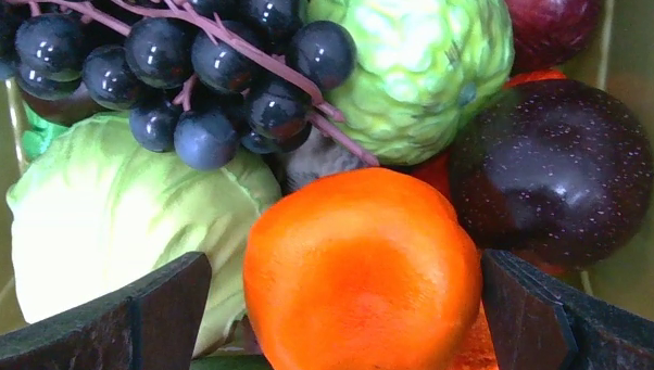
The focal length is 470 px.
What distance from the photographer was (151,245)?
0.147 m

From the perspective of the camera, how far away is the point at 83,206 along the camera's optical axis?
0.495ft

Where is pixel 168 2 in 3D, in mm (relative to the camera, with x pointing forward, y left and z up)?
(124, 40, 46)

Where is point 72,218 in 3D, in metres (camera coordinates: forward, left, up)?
(0.151, 0.078, -0.011)

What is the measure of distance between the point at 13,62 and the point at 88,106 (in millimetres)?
26

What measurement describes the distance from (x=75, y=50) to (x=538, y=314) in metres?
0.138

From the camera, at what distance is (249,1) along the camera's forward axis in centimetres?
12.6

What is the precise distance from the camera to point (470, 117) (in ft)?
0.510

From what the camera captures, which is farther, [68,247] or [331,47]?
[68,247]

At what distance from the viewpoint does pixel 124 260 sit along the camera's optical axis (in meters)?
0.148

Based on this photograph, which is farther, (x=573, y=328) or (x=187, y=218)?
(x=187, y=218)

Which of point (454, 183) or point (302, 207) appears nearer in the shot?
point (302, 207)

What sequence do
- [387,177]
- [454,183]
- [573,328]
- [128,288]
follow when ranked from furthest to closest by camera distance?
[454,183] → [387,177] → [128,288] → [573,328]

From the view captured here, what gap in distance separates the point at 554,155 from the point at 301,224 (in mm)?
75

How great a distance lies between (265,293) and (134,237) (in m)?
0.048

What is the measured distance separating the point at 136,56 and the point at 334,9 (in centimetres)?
5.6

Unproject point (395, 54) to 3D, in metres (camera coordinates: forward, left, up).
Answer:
(0.133, -0.020, 0.037)

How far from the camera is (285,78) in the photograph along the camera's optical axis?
12.2cm

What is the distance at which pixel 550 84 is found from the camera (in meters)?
0.146

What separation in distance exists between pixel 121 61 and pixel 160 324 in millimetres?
72

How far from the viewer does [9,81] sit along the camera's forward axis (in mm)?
218

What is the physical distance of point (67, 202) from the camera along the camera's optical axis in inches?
6.02

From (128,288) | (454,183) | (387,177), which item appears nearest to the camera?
(128,288)
